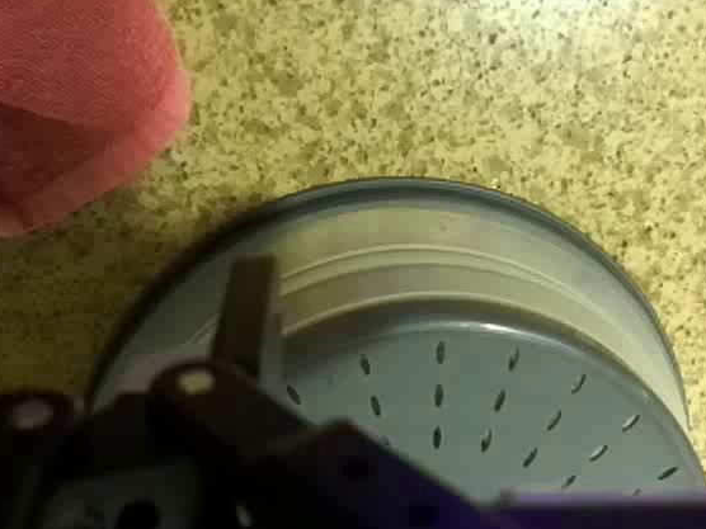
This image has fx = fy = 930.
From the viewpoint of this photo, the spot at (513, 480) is 31.3 cm away.
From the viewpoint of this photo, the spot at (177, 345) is 33.5 cm away.
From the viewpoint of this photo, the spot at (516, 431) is 30.8 cm away.
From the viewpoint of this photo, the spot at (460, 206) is 35.8 cm away.
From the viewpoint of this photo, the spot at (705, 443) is 41.7 cm away.
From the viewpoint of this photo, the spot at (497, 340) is 29.8 cm away.
